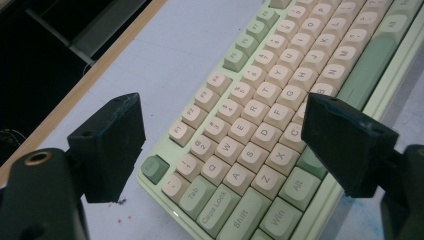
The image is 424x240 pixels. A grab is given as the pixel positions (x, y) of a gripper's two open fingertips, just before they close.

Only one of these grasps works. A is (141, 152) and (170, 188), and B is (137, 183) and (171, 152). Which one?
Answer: B

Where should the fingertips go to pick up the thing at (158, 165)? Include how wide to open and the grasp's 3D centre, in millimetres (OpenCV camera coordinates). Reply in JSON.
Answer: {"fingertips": [[138, 185], [171, 151]], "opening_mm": 39, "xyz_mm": [-48, 41, 182]}

